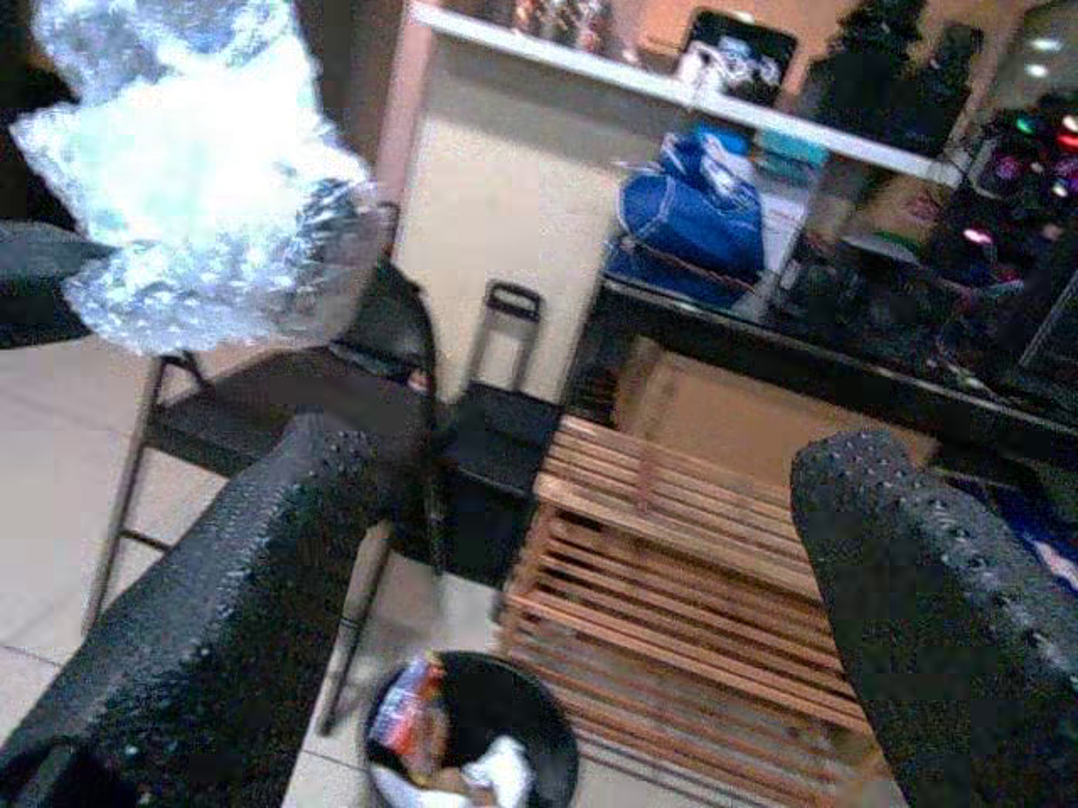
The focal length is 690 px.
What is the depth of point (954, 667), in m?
0.07
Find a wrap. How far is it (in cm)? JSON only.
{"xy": [186, 204], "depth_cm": 16.3}
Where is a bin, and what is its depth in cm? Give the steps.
Pixel: (474, 741)
Edges: (364, 728), (571, 728)
Span in pixels = 571 - 364 = 207 px
Actual span ≈ 23.5 cm
Distance from the camera = focal length × actual span / span in pixels = 690 × 23.5 / 207 = 78.3 cm
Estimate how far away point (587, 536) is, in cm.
106.2
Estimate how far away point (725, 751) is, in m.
1.04
